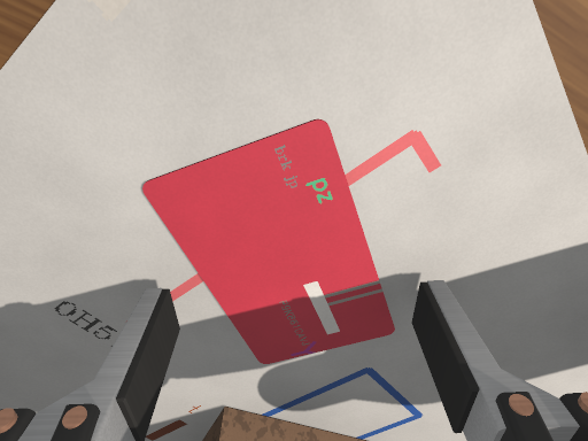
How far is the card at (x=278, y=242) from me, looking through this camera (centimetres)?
It's 11.1cm away.
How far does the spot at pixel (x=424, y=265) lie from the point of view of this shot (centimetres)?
It's 11.7cm away.
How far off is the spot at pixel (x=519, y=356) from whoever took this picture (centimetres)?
About 14.3cm.
